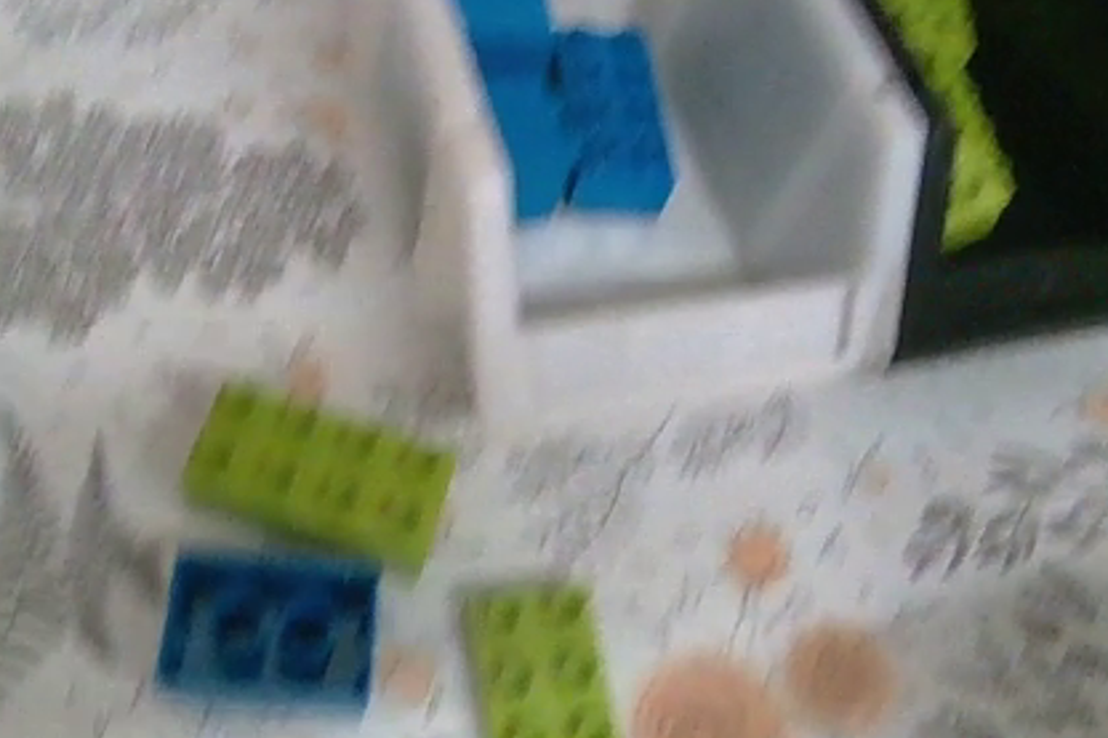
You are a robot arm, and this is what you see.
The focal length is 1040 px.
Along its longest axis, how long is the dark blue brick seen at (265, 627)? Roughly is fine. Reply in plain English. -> The overall length of the dark blue brick seen at (265, 627) works out to 0.05 m.
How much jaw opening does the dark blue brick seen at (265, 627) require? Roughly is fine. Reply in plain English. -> The dark blue brick seen at (265, 627) has a width of 0.03 m.
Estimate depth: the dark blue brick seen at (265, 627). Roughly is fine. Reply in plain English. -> The dark blue brick seen at (265, 627) is at a depth of 0.24 m.
